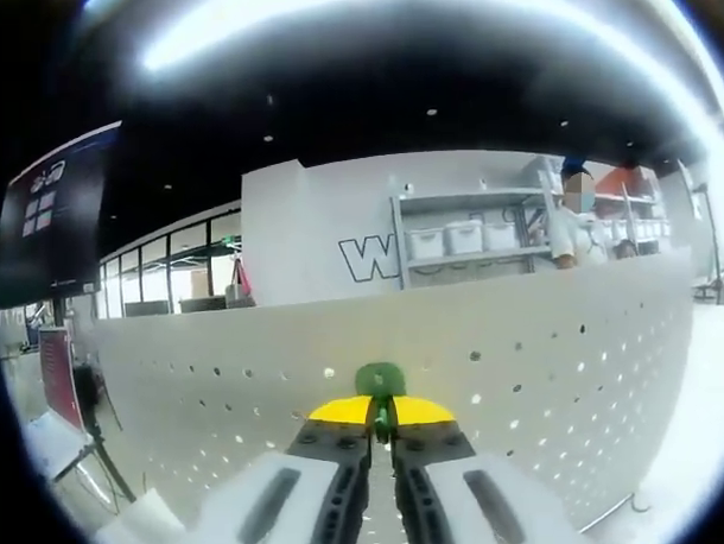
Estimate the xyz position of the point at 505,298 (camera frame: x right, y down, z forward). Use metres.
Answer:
(0.073, 0.014, 0.114)

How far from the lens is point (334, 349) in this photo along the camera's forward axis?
0.123 metres

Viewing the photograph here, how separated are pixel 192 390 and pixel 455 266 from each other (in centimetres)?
239.0

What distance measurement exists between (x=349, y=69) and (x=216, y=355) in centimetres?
211.0

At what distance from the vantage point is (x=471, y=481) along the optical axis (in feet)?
0.199

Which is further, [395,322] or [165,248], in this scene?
[165,248]

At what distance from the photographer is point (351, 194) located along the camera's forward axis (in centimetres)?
269.6

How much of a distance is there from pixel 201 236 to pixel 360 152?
9.442ft

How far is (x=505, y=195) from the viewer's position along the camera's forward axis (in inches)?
80.42

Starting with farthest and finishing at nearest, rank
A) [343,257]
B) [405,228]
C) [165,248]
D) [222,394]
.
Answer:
[165,248], [343,257], [405,228], [222,394]

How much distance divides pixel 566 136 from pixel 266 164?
3730 mm

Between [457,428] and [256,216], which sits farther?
[256,216]

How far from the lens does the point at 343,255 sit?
270.9cm

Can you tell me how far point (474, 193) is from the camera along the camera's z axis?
2006 millimetres

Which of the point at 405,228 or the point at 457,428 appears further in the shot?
the point at 405,228

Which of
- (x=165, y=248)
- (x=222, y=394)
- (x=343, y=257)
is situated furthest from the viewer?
(x=165, y=248)

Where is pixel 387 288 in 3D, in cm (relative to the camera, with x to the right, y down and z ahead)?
(26.8, 16.9, 263.0)

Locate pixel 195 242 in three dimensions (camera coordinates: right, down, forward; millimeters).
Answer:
(-2806, -498, 3525)

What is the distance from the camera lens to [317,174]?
2751mm

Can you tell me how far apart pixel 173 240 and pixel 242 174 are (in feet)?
7.217

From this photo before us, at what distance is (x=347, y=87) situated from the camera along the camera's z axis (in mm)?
1674

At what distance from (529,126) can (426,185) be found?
147.5cm

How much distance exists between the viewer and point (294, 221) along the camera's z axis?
2618 mm
